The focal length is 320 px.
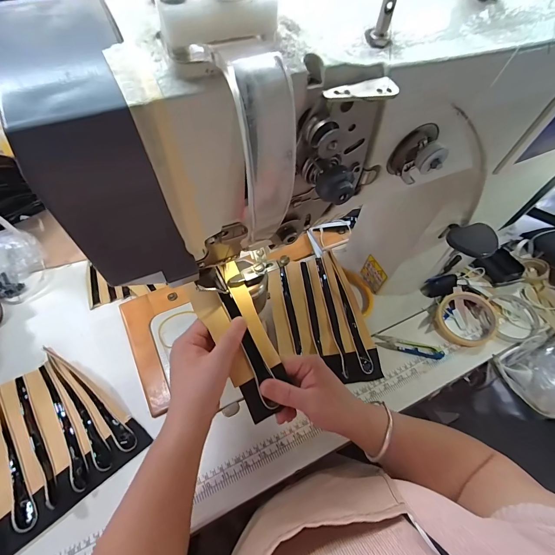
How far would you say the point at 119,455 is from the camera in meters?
0.416

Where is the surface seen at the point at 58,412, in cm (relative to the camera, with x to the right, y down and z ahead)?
(-30.2, 18.7, 44.5)

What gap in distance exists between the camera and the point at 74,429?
1.406 ft

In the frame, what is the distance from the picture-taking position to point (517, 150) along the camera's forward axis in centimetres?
28.3

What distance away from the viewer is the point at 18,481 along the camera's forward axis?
392 mm

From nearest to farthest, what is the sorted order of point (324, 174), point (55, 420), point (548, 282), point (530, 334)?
point (324, 174) → point (55, 420) → point (530, 334) → point (548, 282)

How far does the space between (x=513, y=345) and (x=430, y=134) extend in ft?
1.459

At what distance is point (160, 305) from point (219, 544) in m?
0.371

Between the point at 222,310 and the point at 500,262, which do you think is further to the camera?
the point at 500,262

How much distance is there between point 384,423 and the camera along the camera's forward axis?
35.4 cm

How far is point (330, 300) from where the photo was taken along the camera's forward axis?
0.533m

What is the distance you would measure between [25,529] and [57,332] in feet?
0.867

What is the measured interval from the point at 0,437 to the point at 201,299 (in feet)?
1.145

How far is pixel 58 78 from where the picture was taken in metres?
0.128

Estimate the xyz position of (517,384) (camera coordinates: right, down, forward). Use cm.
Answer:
(36.9, 16.6, 49.6)

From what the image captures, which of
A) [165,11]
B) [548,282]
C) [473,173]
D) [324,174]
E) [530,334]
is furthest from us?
[548,282]

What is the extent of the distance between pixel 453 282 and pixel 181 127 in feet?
1.802

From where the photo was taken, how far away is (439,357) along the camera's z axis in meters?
0.499

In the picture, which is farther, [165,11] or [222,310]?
[222,310]

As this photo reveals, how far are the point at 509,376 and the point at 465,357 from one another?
71mm

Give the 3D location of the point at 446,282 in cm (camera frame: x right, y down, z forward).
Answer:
(29.2, 0.8, 55.6)

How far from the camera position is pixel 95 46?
0.445 feet
